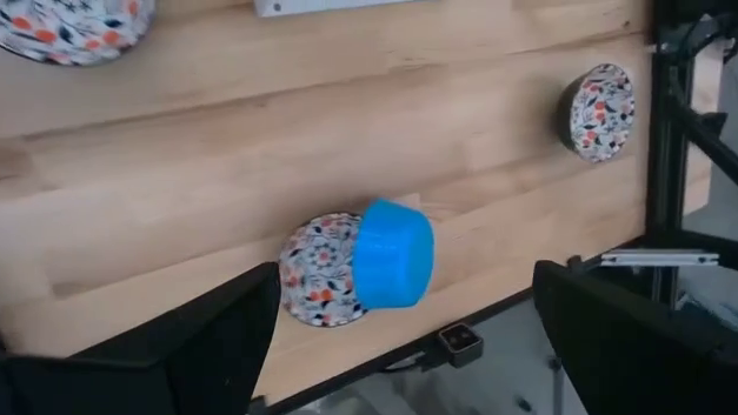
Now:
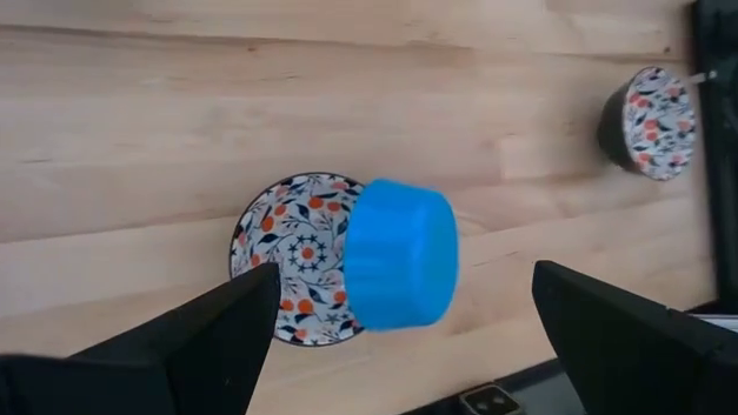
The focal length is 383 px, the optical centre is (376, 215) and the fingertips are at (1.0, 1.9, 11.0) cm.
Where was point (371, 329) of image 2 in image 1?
[373, 309]
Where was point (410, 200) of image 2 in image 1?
[397, 221]
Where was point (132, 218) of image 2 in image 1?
[196, 250]
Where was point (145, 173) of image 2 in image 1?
[199, 217]
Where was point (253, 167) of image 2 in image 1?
[276, 200]
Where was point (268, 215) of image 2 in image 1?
[294, 239]
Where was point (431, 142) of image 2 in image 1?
[411, 153]
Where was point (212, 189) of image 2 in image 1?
[249, 220]
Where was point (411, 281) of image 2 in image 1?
[399, 278]
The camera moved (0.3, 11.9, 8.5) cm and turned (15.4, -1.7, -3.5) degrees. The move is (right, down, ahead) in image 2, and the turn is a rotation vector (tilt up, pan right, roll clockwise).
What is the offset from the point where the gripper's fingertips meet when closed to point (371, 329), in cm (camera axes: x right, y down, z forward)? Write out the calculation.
Same point in image 1: (373, 309)
Lens distortion: small
Corrected for the turn = (373, 309) rotated by (-15.4, 1.7, 3.5) degrees = (375, 429)
Shift in y = 429 - 329 = 100 px
Pixels from centre = 429 - 215 = 214 px
Depth = (focal length * move down - pixels from centre * move ahead) / shift = (383 * 11.9 - 214 * 8.5) / 100 = (4557.7 - 1819) / 100 = 2738.7 / 100 = 27.4 cm
Right of the camera = (x - centre x) * depth / focal length = (371 - 376) * 27.4 / 383 = -0.4 cm
Down from the camera = (y - centre y) * depth / focal length = (329 - 215) * 27.4 / 383 = 8.2 cm
Offset = (right, down, depth) - fingertips = (-0.4, 8.2, 27.4) - (1.0, 1.9, 11.0) = (-1.4, 6.3, 16.4) cm
Would closing now pinch that exact spot? no
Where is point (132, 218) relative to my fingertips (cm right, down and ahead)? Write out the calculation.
Same point in image 1: (196, 250)
Lens distortion: small
Corrected for the turn = (196, 250) rotated by (-15.4, 1.7, 3.5) degrees = (194, 346)
Shift in y = 346 - 218 = 128 px
Pixels from centre = 346 - 215 = 131 px
Depth = (focal length * move down - pixels from centre * move ahead) / shift = (383 * 11.9 - 131 * 8.5) / 128 = (4557.7 - 1113.5) / 128 = 3444.2 / 128 = 26.9 cm
Right of the camera ~ -17.3 cm
Down from the camera ~ 0.2 cm
Offset = (right, down, depth) - fingertips = (-17.3, 0.2, 26.9) - (1.0, 1.9, 11.0) = (-18.3, -1.7, 15.9) cm
Would closing now pinch that exact spot? no
